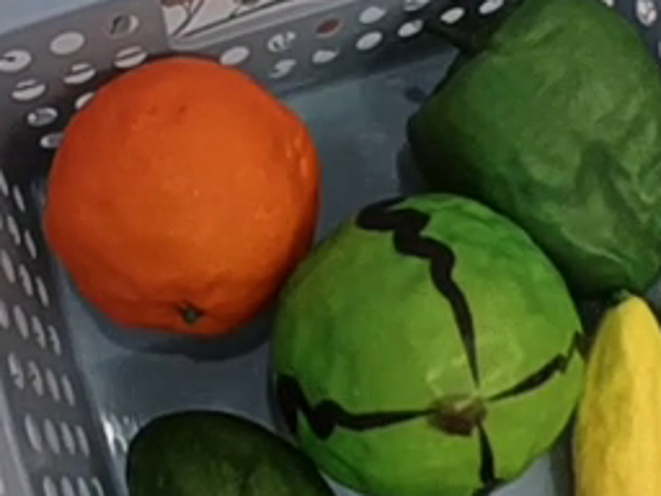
The green pepper at <553, 127> sits toward which compass direction, west or east, if this photo was taken with the camera level and looking north?

east

Trading the positions of the green pepper at <553, 127> and the green ball, which of them, the green pepper at <553, 127> or the green ball, moves to the left?

the green pepper

If I nudge the orange at <182, 182> away from the green ball, which way does it travel in the photo, left or right?

left

Of the left or right border of the picture, which does the orange at <182, 182> sit away from?

right

